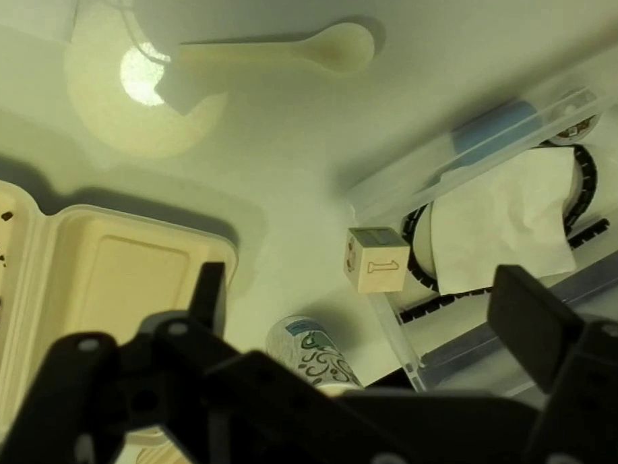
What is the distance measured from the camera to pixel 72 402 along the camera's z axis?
0.086 meters

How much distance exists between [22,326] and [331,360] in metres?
0.247

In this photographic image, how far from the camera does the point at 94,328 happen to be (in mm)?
425

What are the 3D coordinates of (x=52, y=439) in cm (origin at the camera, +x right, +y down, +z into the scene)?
(-4.2, 3.4, 7.8)

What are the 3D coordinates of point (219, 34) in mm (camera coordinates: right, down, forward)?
(-65, -143, 355)

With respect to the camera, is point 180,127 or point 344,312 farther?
point 344,312

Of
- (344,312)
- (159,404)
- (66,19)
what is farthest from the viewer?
(344,312)

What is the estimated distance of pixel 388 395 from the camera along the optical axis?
0.323ft

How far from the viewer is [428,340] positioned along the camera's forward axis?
0.508 meters

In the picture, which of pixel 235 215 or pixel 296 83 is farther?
pixel 235 215

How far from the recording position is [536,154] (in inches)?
17.10

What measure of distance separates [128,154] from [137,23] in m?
0.095

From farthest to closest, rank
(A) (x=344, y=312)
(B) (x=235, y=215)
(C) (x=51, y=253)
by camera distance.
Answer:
(A) (x=344, y=312) → (B) (x=235, y=215) → (C) (x=51, y=253)

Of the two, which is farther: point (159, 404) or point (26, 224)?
point (26, 224)

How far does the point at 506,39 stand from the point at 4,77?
1.244 feet

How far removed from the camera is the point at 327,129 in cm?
40.2

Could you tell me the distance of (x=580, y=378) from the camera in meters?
0.096

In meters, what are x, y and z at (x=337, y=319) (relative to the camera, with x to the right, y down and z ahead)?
(0.027, 0.085, 0.484)

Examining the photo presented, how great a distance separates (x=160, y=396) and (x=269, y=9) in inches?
12.38

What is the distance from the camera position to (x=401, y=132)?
418mm

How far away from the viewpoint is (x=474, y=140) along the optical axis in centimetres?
40.1

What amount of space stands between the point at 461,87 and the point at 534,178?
103mm

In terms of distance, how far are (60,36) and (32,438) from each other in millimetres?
331
